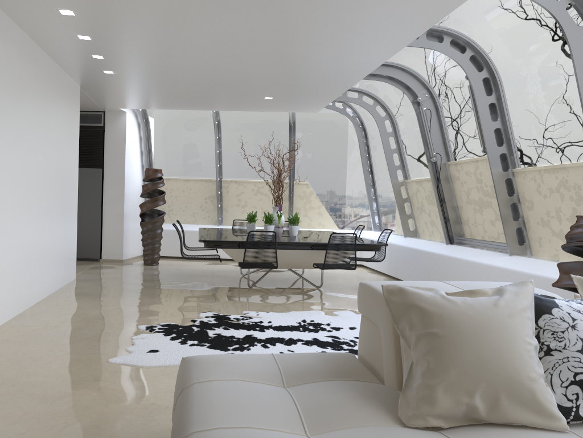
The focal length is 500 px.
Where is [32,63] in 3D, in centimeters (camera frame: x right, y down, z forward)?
(-280, -168, 545)

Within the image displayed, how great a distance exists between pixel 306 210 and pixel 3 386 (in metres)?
8.02

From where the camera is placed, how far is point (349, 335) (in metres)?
4.82

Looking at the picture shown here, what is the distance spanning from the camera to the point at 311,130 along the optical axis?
1039 centimetres

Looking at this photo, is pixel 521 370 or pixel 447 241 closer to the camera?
pixel 521 370

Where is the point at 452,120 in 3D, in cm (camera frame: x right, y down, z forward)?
(222, -136, 695)

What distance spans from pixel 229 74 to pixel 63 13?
7.79 ft

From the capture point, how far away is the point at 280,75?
656 cm

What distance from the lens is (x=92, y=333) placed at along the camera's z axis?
461 centimetres

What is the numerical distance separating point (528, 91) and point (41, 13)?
488 cm

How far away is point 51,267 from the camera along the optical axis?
6.38 metres

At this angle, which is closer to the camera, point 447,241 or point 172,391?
point 172,391

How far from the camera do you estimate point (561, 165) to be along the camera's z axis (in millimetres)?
5039

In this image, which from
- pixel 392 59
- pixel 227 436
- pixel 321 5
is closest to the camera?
pixel 227 436

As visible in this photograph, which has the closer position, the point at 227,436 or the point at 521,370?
the point at 227,436

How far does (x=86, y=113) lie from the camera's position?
31.9 ft

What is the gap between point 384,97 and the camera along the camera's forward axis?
27.9 ft

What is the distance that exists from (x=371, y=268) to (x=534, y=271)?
17.2 ft

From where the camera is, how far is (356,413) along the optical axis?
6.03 ft

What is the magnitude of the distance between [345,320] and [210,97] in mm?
4418

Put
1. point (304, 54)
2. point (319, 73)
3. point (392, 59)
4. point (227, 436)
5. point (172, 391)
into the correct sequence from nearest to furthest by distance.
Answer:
point (227, 436), point (172, 391), point (304, 54), point (319, 73), point (392, 59)

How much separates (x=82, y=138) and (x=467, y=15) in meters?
7.44

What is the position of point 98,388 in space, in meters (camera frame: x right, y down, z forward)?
(-1.25, 1.10, 3.28)
